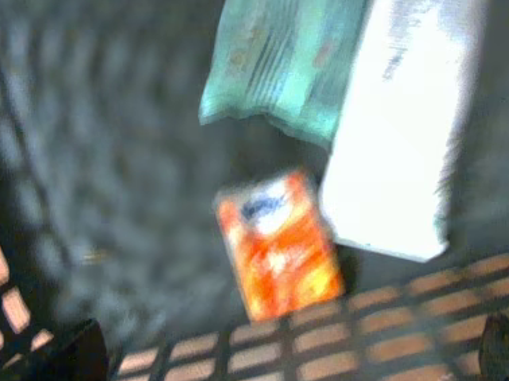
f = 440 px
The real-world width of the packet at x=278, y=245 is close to 5.2 cm.
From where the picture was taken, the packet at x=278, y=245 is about 23.0 cm away.
